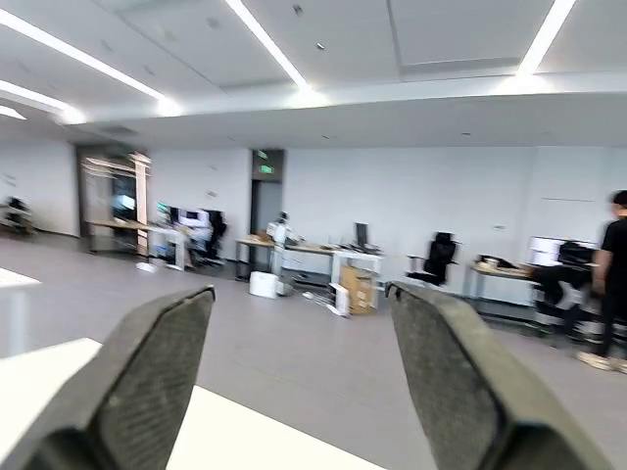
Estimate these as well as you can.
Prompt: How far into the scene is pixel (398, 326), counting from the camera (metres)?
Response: around 0.091m

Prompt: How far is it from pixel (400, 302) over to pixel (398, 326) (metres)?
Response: around 0.008m

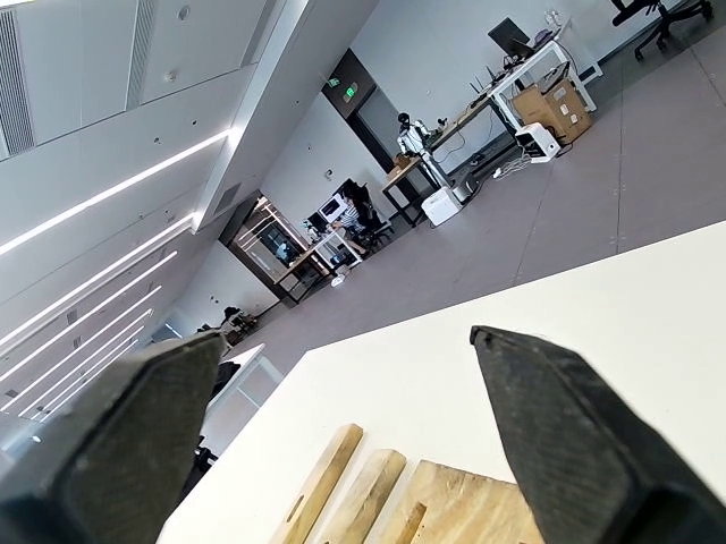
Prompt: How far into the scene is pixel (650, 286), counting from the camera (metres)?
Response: around 0.299m

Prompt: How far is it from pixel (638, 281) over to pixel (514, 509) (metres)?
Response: around 0.240m

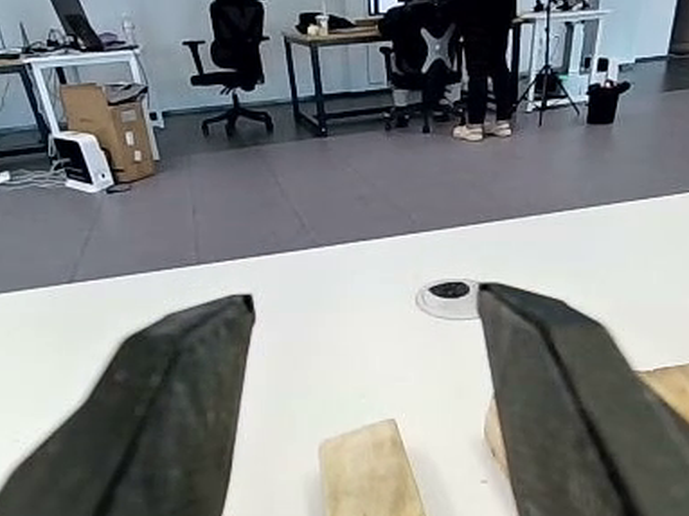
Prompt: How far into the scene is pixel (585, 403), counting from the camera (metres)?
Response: around 0.062m

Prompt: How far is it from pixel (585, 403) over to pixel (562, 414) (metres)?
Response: around 0.004m

